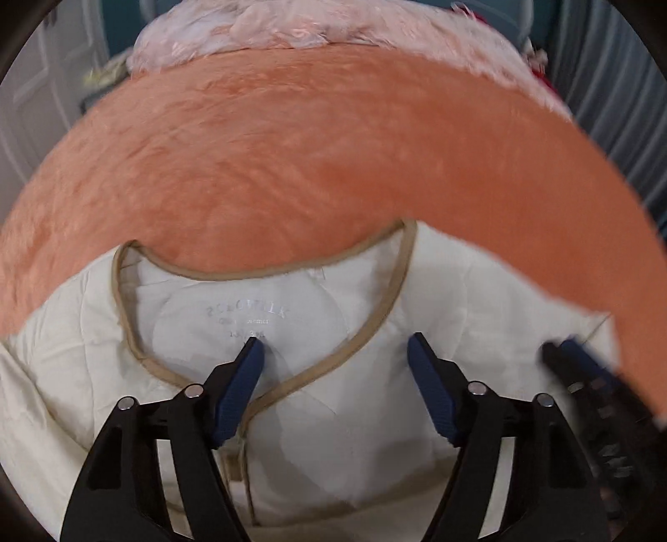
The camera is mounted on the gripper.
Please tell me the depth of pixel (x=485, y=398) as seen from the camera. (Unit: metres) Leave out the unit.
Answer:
0.06
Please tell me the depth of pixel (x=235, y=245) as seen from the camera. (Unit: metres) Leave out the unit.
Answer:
0.16
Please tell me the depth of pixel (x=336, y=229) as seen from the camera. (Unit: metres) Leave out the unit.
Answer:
0.17
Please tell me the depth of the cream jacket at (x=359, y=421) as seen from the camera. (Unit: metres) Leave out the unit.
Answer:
0.10
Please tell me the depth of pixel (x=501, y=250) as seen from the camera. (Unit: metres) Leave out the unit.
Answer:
0.17
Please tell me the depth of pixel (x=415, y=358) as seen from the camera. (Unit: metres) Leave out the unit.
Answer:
0.10
